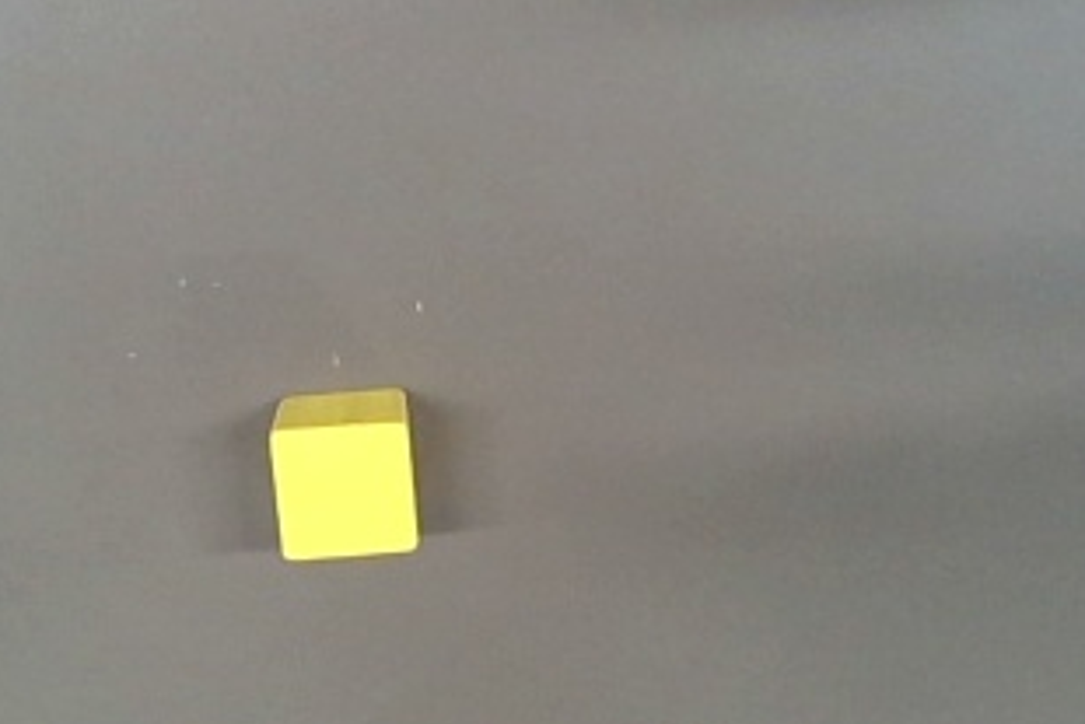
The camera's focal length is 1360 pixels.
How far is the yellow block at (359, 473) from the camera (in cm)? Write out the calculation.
Physical size ≈ 5.0 cm
Edges: (273, 481), (412, 469)
Apparent size = √((412 − 273)² + (481 − 469)²) = 140 px
Depth = focal length × physical size / apparent size = 1360 × 5.0 / 140 = 48.6 cm
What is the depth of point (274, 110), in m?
0.50
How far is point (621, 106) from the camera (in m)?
0.50
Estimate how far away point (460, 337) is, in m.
0.52
